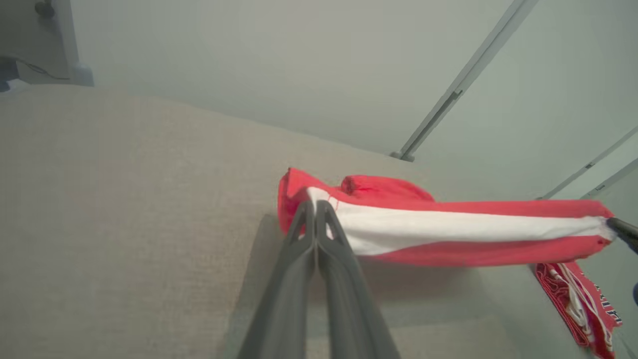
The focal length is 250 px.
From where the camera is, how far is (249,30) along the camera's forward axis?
54.1 centimetres

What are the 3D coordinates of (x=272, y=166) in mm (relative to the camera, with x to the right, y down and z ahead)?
(-63, -10, 351)

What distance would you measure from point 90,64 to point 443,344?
829mm

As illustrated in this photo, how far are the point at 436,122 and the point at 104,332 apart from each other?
0.883 metres

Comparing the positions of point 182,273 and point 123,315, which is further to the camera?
point 182,273

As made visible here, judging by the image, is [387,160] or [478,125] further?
[478,125]

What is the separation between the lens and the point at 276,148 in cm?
38.7

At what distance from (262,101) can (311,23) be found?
0.768ft

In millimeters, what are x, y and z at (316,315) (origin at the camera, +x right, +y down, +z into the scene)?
(-1, 130, 223)

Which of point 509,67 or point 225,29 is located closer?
point 225,29

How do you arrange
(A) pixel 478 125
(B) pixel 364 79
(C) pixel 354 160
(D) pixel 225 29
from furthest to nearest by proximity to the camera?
(A) pixel 478 125, (B) pixel 364 79, (D) pixel 225 29, (C) pixel 354 160

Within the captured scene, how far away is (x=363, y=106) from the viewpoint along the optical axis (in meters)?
0.734

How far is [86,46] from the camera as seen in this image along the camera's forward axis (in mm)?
506

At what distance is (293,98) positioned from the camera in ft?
2.236

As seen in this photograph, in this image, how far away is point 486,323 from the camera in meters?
0.307

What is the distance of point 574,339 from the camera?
0.361 meters

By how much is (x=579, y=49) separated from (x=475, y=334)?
2.968 ft

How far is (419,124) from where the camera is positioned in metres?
0.812

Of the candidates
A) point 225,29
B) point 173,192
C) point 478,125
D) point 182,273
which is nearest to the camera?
point 182,273

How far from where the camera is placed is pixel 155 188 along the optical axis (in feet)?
0.848

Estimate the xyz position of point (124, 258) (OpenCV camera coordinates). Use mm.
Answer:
(-163, 72, 203)

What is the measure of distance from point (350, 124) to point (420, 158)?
1.094 feet

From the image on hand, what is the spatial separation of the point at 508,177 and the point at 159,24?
1.344 metres
